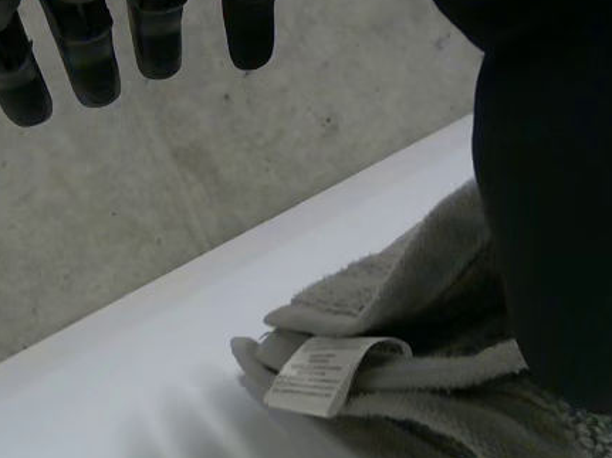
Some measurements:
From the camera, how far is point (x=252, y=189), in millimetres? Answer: Roughly 681 mm
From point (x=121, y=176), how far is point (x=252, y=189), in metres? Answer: Roughly 0.155 m
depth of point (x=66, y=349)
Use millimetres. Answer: Roughly 538 mm
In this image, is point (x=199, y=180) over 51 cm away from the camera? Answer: Yes
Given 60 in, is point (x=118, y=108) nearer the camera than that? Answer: Yes
